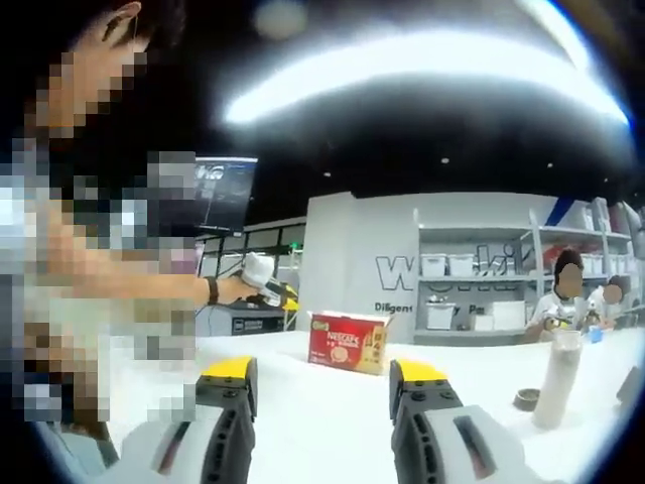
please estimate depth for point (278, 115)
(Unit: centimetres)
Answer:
About 182.9 cm from the camera.
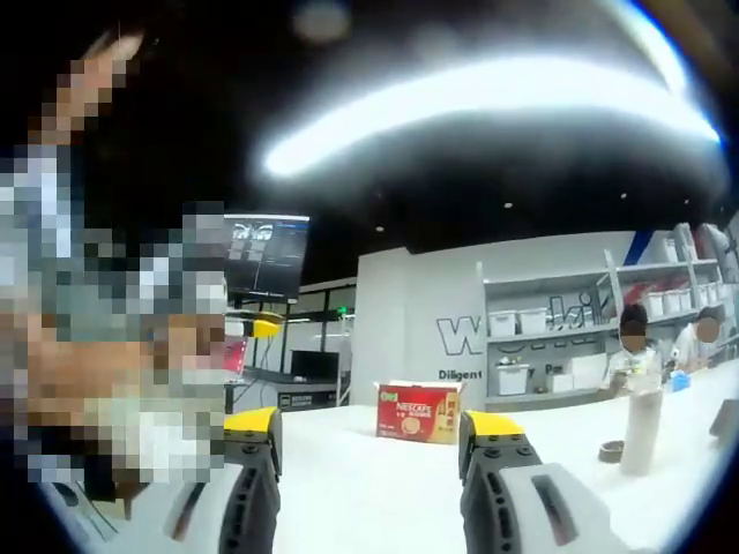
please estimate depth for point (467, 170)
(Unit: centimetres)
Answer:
About 194.8 cm from the camera.
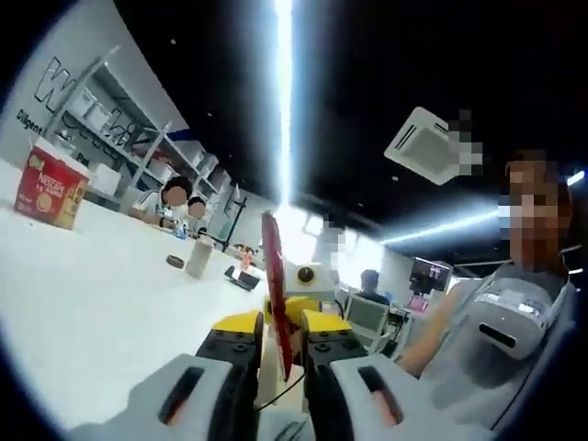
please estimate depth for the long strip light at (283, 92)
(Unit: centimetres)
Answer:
About 177.9 cm from the camera.
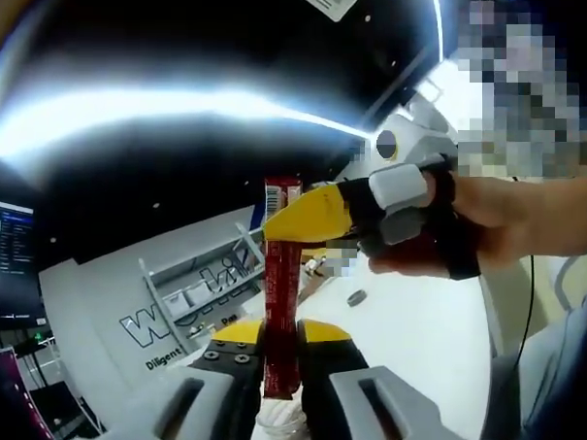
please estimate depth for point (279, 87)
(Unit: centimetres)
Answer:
About 213.5 cm from the camera.
